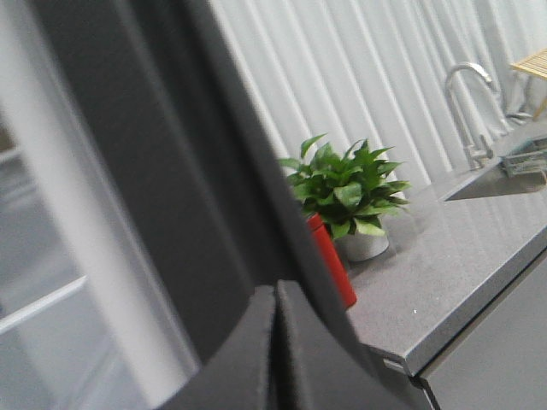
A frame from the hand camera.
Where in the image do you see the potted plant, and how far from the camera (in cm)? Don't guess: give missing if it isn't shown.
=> x=347, y=192, 105 cm
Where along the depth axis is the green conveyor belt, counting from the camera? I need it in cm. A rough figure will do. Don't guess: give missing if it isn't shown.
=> missing
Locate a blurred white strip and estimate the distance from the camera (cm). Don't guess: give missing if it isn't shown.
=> x=84, y=205, 19 cm
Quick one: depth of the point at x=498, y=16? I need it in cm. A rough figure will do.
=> 192
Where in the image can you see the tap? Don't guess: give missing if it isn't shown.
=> x=459, y=114
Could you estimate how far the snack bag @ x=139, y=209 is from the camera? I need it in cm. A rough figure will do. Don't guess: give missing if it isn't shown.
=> missing
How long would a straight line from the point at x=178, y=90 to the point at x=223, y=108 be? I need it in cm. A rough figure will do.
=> 2
